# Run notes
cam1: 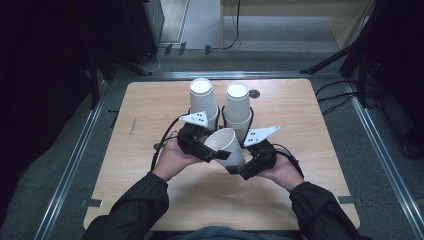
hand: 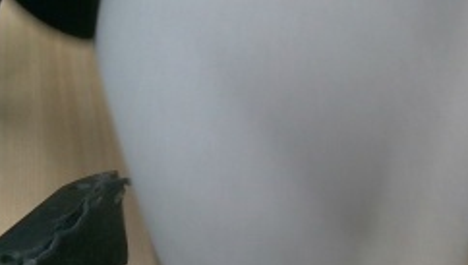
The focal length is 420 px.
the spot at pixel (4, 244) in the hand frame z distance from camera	2.6 inches
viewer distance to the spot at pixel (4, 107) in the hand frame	12.5 inches
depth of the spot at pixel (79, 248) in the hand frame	2.9 inches
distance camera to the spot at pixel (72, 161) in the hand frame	10.7 inches
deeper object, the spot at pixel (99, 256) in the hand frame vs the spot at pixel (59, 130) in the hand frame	the spot at pixel (59, 130) in the hand frame
